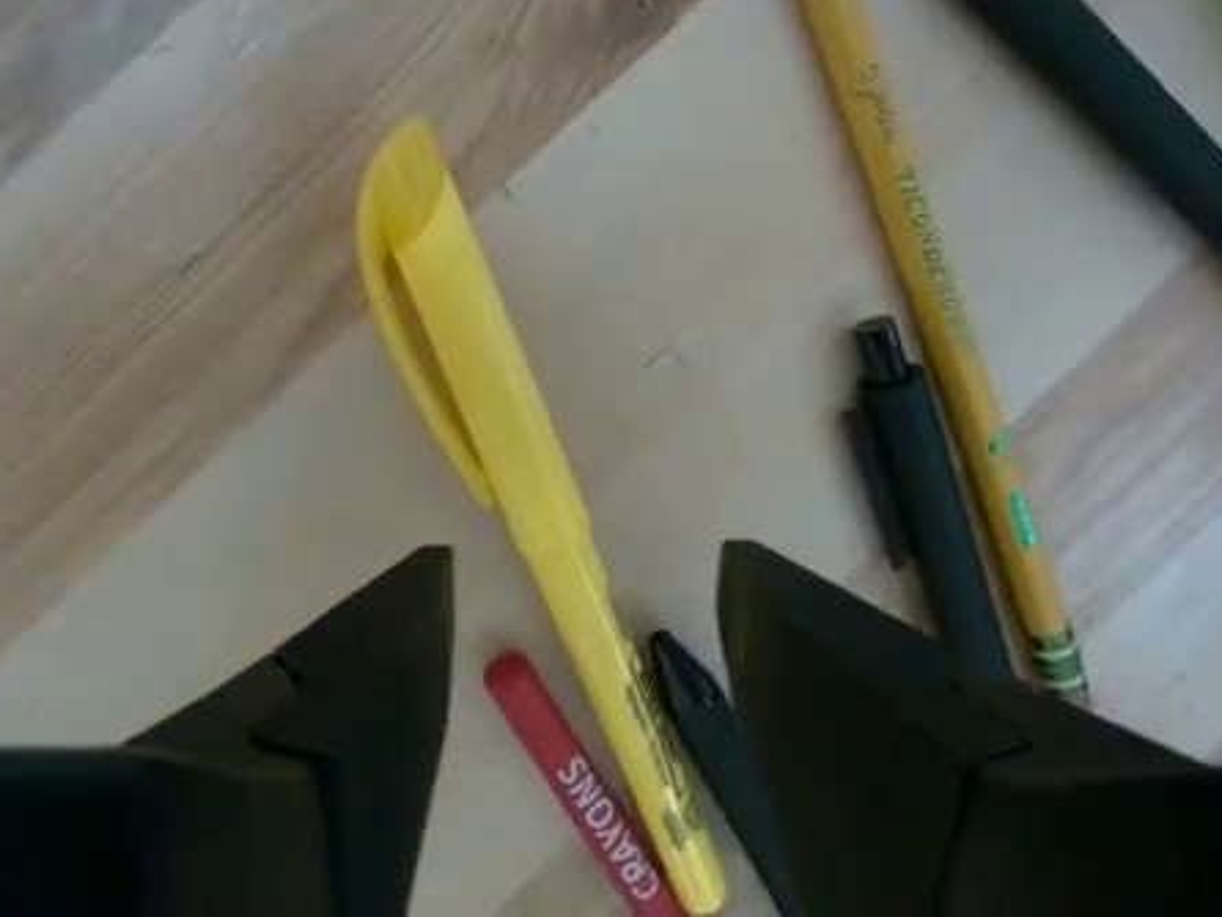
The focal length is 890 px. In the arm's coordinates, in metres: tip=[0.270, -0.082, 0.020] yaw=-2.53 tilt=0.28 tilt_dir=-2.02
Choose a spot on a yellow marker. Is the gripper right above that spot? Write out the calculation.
Yellow marker: at (424, 259)
Going straight down, the gripper lands at: (543, 529)
Error right in the image: about -0.017 m
Error up in the image: about 0.039 m
Image right, in the arm's axes = (cos(yaw), sin(yaw)) = (cos(-2.53), sin(-2.53)) = (-0.819, -0.574)
Image up, in the arm's axes = (-sin(yaw), cos(yaw)) = (0.574, -0.819)
Move = error right * image right + error up * image up = -0.017 * (-0.819, -0.574) + 0.039 * (0.574, -0.819) = (0.036, -0.022) m
New position = tip + move = (0.270, -0.082) + (0.036, -0.022) = (0.306, -0.104) m
Distance to move = sqrt(0.036^2 + (-0.022)^2) = 0.042 m
Lined up (within 0.02 m)? 0.042 >= 0.02, so no
